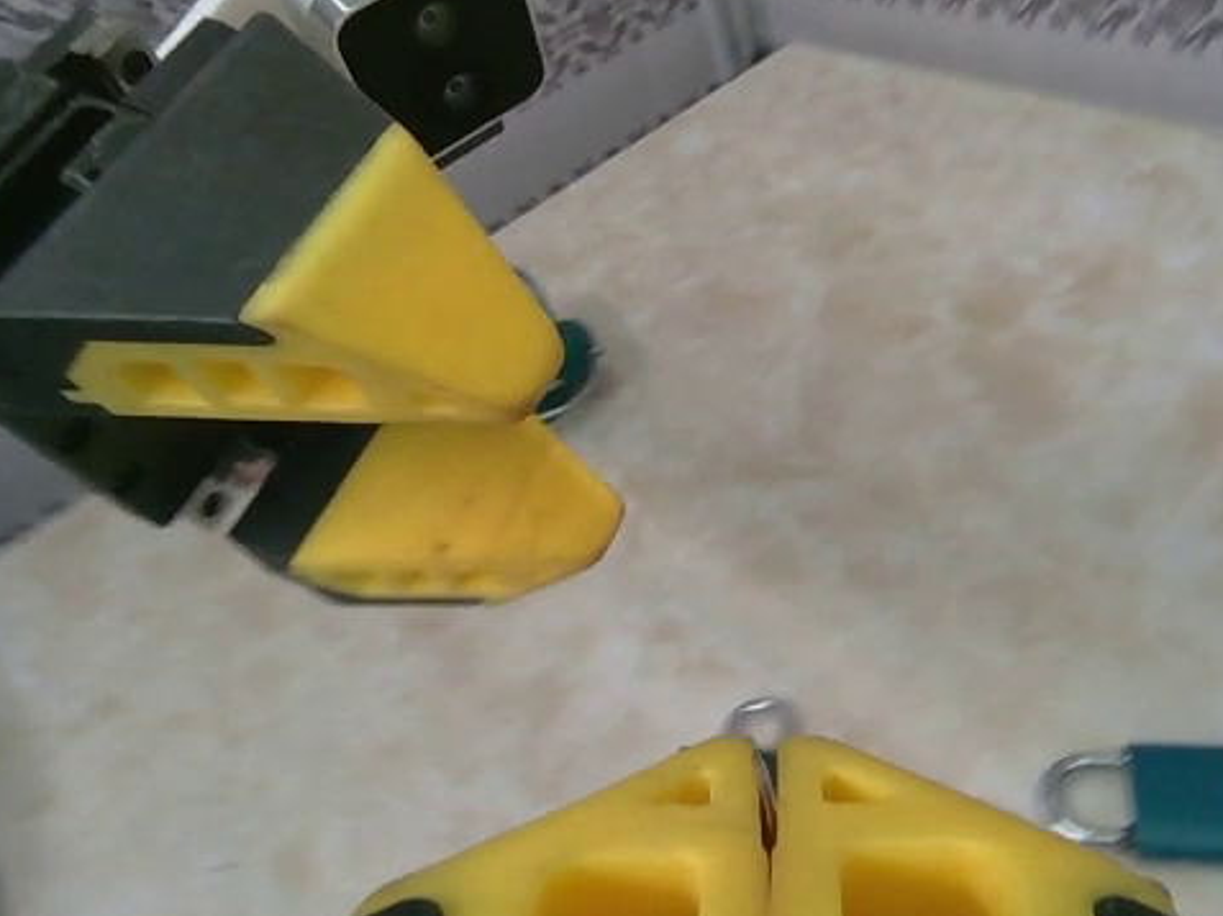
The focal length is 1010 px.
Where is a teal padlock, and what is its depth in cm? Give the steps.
Position in the image: (1188, 791)
Opposite edges: (1146, 745), (1146, 858)
Span in pixels = 858 - 745 = 113 px
Real span ≈ 3.5 cm
Distance from the camera = focal length × real span / span in pixels = 1010 × 3.5 / 113 = 31.3 cm
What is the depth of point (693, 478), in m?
0.49
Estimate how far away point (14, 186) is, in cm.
14.0
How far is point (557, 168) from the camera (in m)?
0.81
